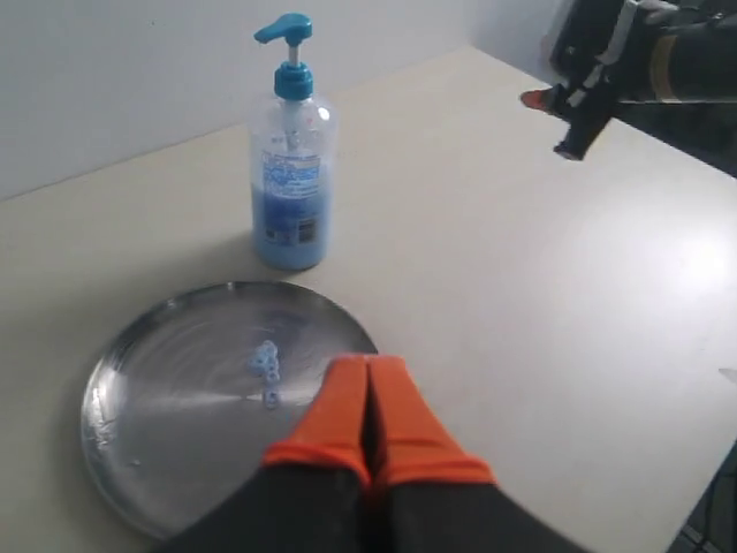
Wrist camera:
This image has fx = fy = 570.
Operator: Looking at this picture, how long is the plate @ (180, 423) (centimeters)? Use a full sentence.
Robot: Physically, the plate @ (180, 423) is about 24.6 centimeters in length.
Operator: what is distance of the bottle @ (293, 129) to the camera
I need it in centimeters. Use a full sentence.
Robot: The bottle @ (293, 129) is at a depth of 51.3 centimeters.
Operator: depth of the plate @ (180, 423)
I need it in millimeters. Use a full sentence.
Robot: The plate @ (180, 423) sits 467 millimeters from the camera.
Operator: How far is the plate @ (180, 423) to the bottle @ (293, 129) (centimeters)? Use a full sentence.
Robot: The actual distance between the plate @ (180, 423) and the bottle @ (293, 129) is close to 26.9 centimeters.
